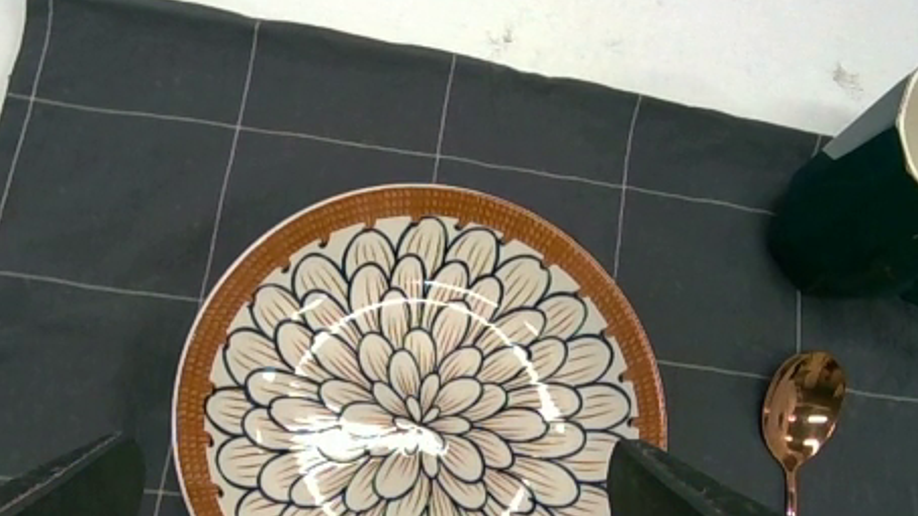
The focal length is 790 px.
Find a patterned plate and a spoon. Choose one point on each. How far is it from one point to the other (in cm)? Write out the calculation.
Patterned plate: at (415, 375), depth ~ 35.5 cm
Spoon: at (805, 391), depth ~ 36.2 cm
Offset in the image plane ~ 18.0 cm
Depth offset = 36.2 - 35.5 = 0.7 cm
Straight-line distance = sqrt(offset in the image plane**2 + depth offset**2) = sqrt(18.0**2 + 0.7**2) = 18.0 cm
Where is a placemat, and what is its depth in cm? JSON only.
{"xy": [166, 128], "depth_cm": 37.5}
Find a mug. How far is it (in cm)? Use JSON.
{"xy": [908, 219], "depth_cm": 30.6}
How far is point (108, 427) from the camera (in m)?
0.340
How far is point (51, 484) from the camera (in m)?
0.115
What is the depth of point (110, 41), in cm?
38.1
